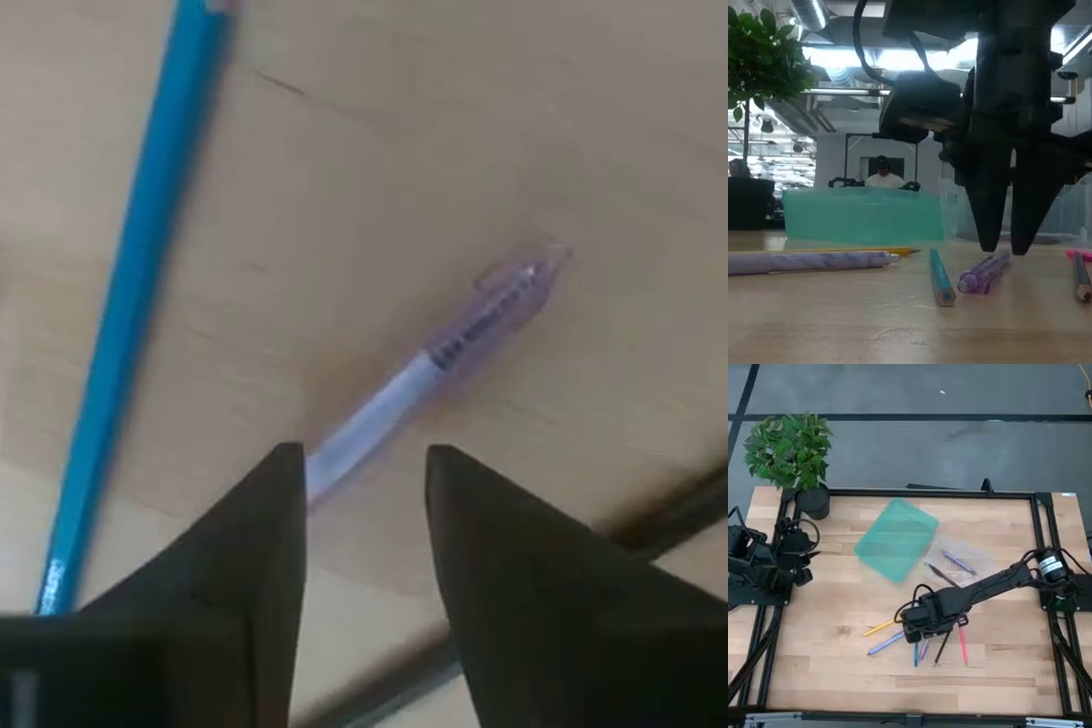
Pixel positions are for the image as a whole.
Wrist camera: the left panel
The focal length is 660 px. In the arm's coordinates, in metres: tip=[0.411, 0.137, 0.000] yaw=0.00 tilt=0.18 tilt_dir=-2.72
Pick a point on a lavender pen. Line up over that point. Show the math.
Lavender pen: at (431, 375)
Going straight down, the gripper lands at: (386, 457)
Gap right in the image ≈ 0.007 m
Gap up in the image ≈ 0.016 m
Image right, in the arm's axes = (cos(yaw), sin(yaw)) = (cos(0.00), sin(0.00)) = (1.000, 0.000)
Image up, in the arm's axes = (-sin(yaw), cos(yaw)) = (0.000, 1.000)
Move = gap right × image right + gap up × image up = 0.007 × (1.000, 0.000) + 0.016 × (0.000, 1.000) = (0.007, 0.016) m
New position = tip + move = (0.411, 0.137) + (0.007, 0.016) = (0.418, 0.153) m
Distance to move = √(0.007² + 0.016²) = 0.017 m
Lined up before moving (within 0.02 m)? 0.017 < 0.02, so yes
